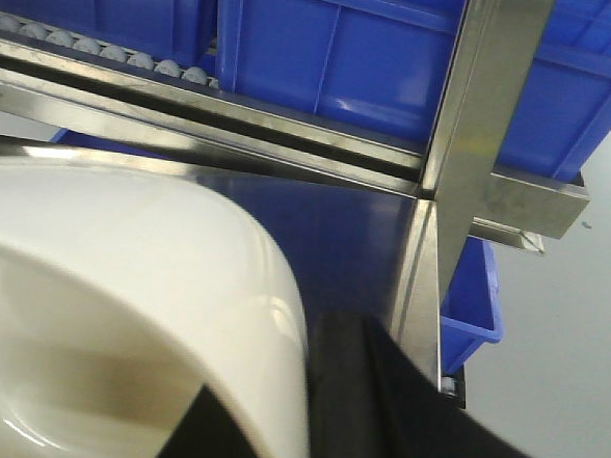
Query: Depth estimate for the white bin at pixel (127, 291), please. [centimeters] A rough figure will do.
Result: 8 centimetres or so.
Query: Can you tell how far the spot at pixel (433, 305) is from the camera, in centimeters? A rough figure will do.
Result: 44 centimetres.
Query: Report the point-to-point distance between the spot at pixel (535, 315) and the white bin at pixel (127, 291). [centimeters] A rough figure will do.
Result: Just about 148 centimetres.
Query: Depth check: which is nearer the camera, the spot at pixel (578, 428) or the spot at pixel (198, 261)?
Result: That would be the spot at pixel (198, 261).
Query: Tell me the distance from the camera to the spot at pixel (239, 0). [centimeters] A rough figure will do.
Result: About 52 centimetres from the camera.
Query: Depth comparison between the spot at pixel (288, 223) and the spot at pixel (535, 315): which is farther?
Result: I think the spot at pixel (535, 315).
